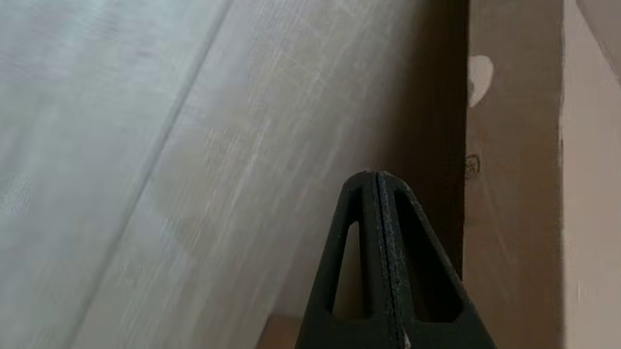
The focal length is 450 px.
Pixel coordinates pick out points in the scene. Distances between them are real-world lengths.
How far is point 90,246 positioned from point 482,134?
194 millimetres

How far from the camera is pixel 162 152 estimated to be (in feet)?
0.644

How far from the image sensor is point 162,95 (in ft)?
0.628

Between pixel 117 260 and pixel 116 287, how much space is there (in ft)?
0.043

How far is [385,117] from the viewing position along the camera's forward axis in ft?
0.905

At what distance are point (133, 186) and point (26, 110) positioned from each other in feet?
0.158

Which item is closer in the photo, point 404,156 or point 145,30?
point 145,30

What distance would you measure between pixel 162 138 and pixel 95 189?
0.111 feet

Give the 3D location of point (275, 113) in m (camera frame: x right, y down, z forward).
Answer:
(-0.018, -0.030, 0.226)

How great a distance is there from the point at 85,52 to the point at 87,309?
108 mm

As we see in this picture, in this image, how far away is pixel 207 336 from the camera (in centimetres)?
23.4

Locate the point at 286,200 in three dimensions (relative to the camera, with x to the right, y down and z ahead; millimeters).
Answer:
(-14, 15, 245)

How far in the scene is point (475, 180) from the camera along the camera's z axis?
0.730 ft

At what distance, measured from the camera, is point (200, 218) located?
21.6 centimetres

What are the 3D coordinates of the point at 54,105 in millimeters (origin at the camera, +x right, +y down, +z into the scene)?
(-93, -25, 167)

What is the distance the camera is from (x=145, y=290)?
0.206 meters

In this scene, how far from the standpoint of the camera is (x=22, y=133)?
0.162 m

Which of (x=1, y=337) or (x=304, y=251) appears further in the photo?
(x=304, y=251)

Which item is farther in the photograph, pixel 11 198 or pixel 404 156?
pixel 404 156

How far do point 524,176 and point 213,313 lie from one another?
0.175m

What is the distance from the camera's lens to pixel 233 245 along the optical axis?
9.10 inches
